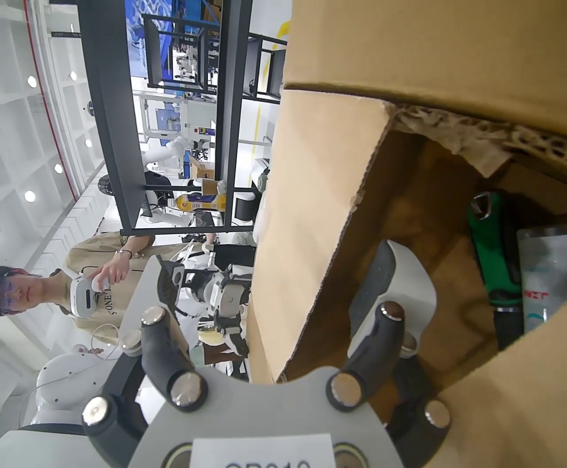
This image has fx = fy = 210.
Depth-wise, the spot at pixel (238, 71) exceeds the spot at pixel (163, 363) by 0.45 meters.
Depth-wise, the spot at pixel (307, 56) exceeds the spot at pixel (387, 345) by 0.06 meters.
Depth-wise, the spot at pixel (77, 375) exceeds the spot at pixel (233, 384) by 0.34 meters.
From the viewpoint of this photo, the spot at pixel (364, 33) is 0.08 meters away.
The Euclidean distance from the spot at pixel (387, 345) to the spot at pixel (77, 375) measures 0.62 meters.
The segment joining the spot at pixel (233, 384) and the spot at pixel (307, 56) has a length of 0.16 meters.
